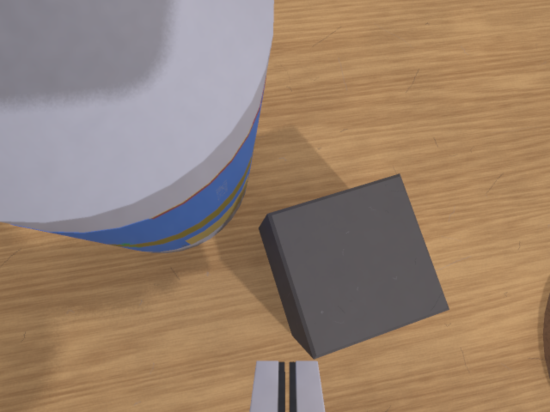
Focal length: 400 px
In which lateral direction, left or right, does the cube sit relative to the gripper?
right

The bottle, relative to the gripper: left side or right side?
left

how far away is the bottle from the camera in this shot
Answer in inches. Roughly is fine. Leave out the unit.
2

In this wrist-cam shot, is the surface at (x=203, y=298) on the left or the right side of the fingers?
left

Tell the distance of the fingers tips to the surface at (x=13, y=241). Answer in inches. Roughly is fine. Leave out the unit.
5

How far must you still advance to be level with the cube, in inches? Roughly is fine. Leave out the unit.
1

